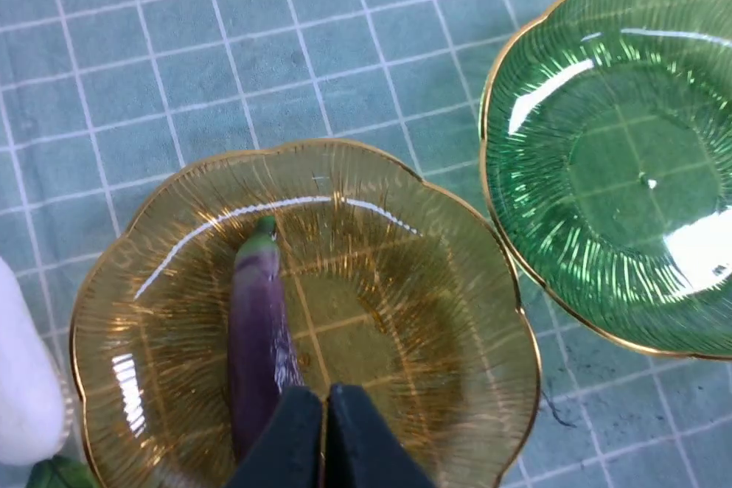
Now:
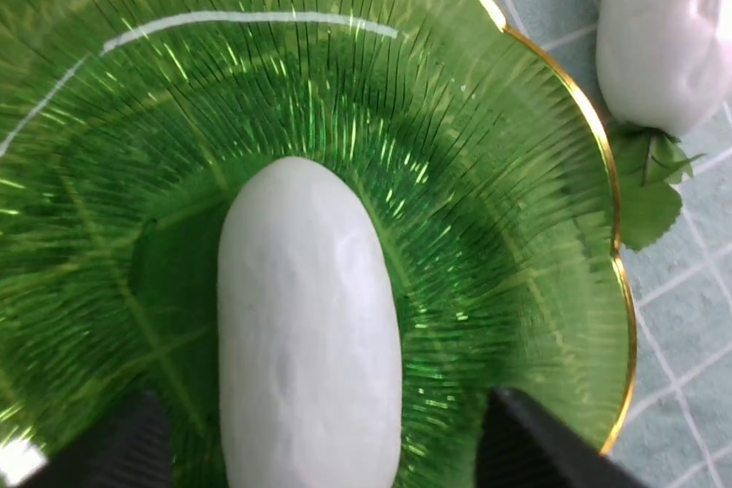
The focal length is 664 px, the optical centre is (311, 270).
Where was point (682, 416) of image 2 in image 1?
out of view
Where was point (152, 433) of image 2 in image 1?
on the gripper
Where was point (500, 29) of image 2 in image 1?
out of view
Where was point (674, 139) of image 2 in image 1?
out of view
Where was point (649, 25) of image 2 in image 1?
out of view
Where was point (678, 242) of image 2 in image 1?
out of view
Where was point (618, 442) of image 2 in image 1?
out of view
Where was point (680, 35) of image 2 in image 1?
out of view
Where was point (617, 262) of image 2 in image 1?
out of view
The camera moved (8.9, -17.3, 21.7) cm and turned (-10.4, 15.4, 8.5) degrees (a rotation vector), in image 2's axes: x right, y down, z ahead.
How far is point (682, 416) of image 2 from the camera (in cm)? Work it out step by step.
Same point in image 1: out of view, so can't triangulate
Depth ≈ 29.5 cm
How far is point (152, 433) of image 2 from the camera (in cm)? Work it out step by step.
Same point in image 1: it moves with the camera, so can't triangulate
Depth ≈ 10.6 cm
